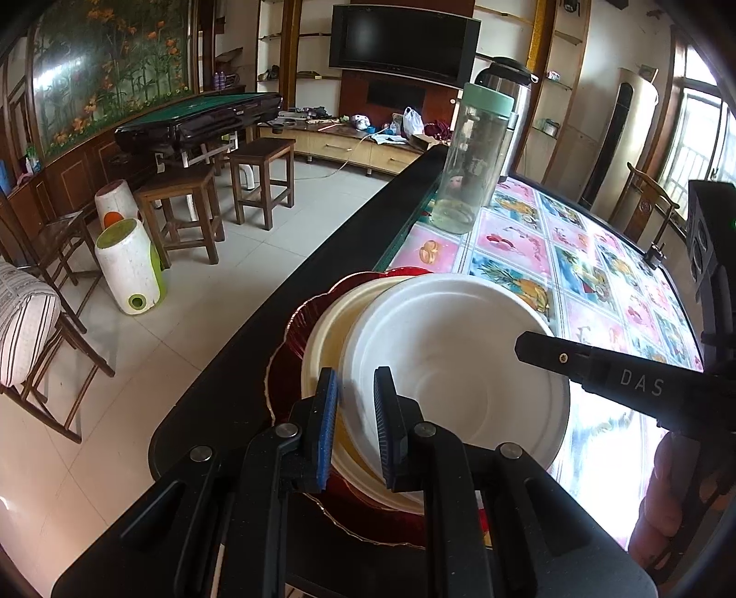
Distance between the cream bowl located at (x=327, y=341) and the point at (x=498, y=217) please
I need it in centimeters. 42.1
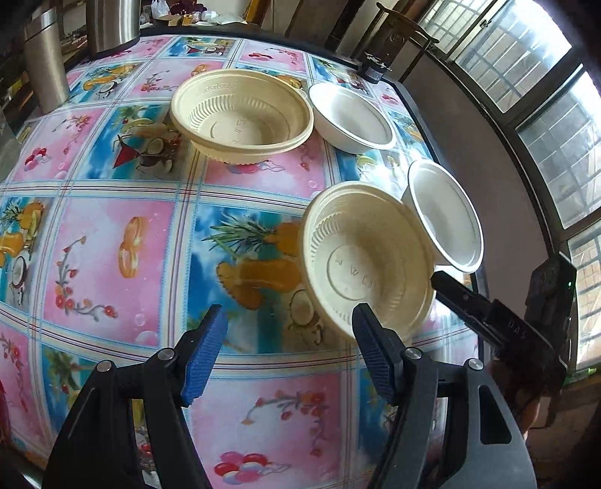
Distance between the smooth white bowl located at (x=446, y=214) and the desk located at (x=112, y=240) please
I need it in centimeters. 39.6
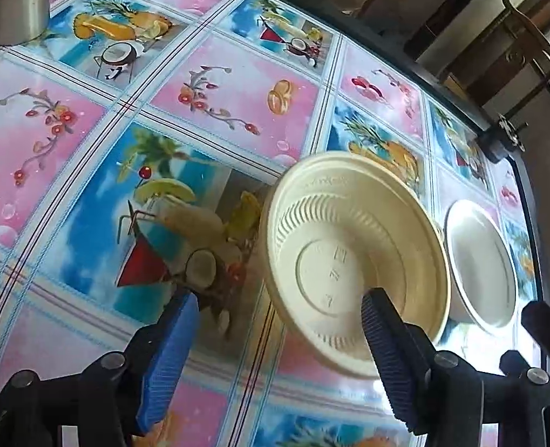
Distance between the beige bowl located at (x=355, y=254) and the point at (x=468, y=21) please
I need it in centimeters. 182.3
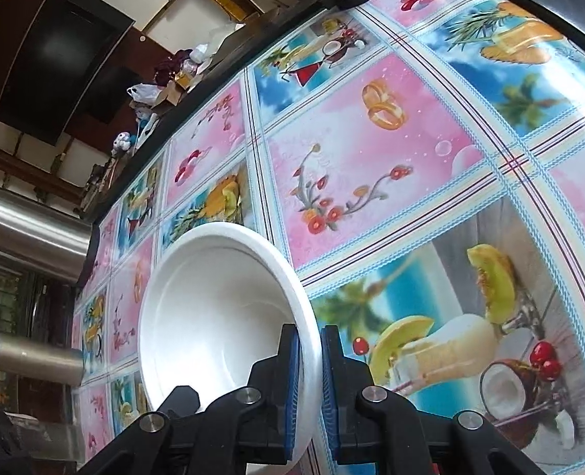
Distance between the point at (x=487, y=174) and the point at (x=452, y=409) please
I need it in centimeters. 10.9
